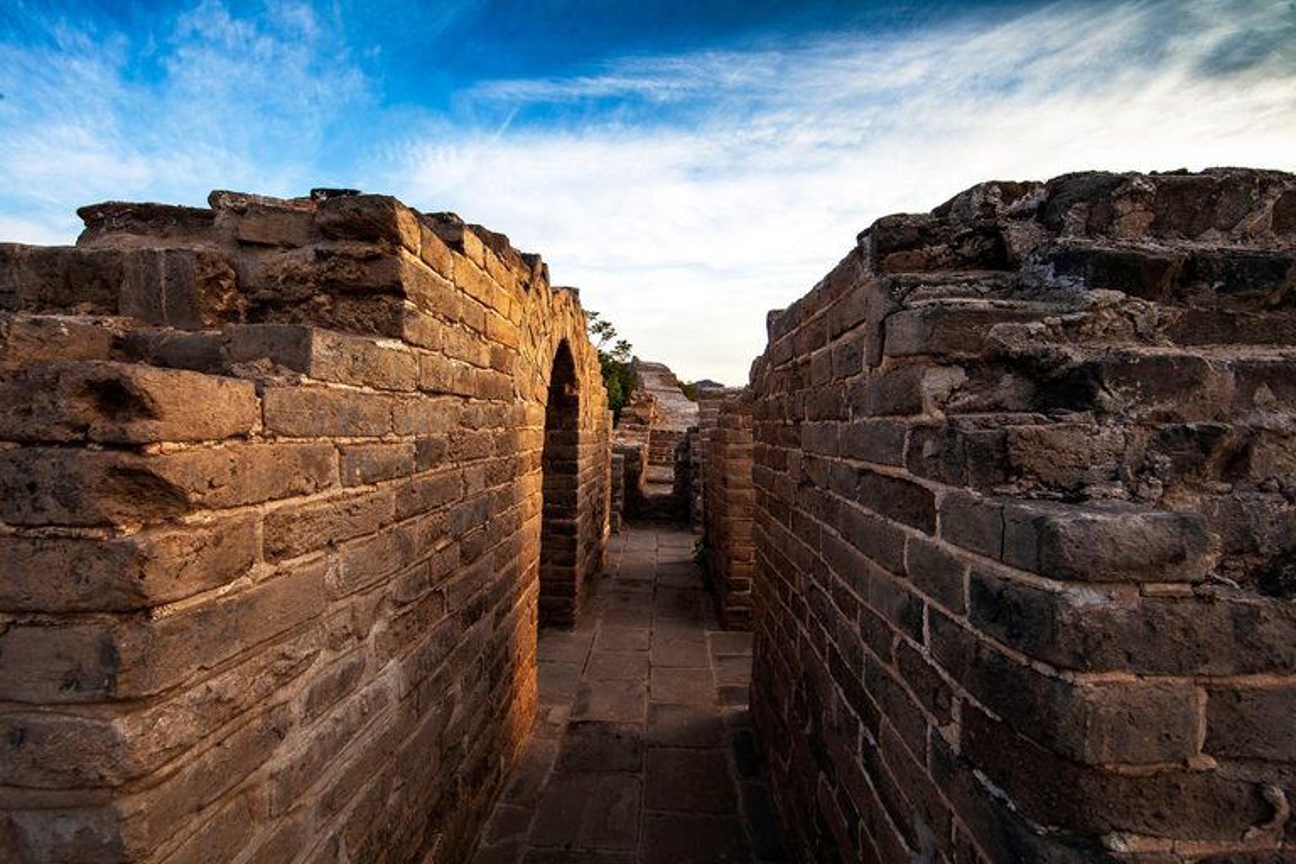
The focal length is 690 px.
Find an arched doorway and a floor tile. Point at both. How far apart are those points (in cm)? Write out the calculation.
Arched doorway: pixel (561, 495), depth ≈ 434.9 cm
Floor tile: pixel (589, 812), depth ≈ 261.9 cm
Offset in the image plane ≈ 110.2 cm
Depth offset = 434.9 - 261.9 = 173.0 cm
Total distance = sqrt(offset in the image plane^2 + depth offset^2) = sqrt(110.2^2 + 173.0^2) = 205.1 cm
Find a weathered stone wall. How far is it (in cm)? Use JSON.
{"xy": [731, 510], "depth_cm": 434.9}
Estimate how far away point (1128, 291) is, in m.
1.494
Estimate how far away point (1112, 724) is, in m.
1.241
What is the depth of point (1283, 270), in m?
1.472
